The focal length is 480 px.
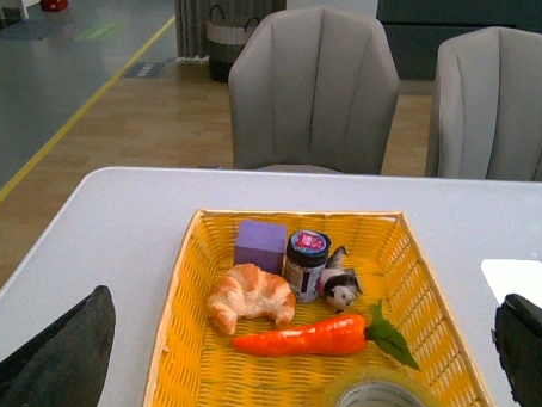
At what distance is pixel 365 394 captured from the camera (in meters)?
0.425

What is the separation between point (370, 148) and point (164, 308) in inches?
32.06

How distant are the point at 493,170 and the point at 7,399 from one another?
4.221 feet

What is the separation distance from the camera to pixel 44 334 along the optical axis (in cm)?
8.1

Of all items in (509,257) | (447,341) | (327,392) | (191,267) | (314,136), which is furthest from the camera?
(314,136)

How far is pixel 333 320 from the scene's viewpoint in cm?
49.8

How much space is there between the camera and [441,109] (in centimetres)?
107.6

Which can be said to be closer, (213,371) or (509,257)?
(213,371)

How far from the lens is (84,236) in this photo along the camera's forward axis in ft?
2.248

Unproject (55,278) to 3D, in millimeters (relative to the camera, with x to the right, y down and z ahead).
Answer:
(-279, 97, 606)

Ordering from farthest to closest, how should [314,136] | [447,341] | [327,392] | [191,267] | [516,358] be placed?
[314,136] > [191,267] > [447,341] > [327,392] > [516,358]

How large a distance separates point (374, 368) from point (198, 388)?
166mm

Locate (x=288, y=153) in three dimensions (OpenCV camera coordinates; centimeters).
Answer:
(4.5, -13.2, 126.2)

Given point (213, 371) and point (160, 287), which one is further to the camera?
point (160, 287)

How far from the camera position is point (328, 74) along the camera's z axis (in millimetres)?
1136

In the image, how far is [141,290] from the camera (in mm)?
587

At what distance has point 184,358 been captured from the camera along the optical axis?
450 millimetres

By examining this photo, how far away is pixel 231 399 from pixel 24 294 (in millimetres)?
307

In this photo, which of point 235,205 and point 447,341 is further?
point 235,205

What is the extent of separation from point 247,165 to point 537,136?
2.348 ft

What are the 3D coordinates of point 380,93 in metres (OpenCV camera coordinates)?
(0.247, -0.249, 1.089)

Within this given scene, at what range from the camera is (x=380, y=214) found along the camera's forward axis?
0.628 m

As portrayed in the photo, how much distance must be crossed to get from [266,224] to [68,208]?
1.173ft
